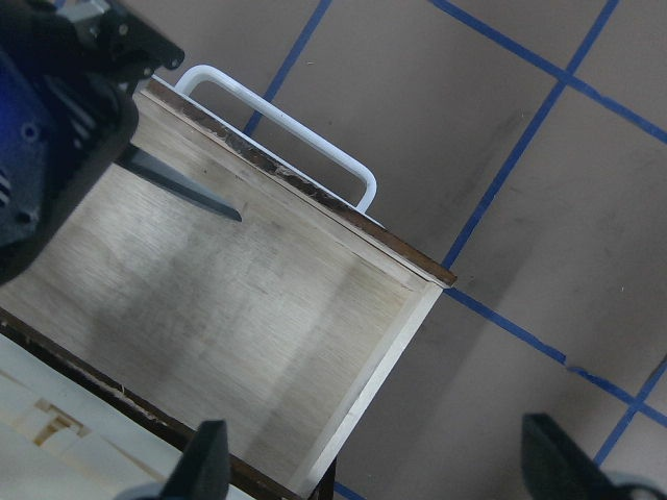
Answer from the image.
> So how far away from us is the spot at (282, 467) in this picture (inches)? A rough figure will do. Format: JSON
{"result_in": 15}
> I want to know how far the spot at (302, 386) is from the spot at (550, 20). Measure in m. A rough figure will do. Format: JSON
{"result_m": 0.42}
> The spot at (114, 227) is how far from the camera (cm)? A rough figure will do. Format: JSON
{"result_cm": 38}
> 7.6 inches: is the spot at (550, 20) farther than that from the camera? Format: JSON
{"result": true}
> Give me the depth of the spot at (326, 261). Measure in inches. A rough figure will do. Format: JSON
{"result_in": 15}
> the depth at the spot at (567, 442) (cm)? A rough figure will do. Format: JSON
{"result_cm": 13}
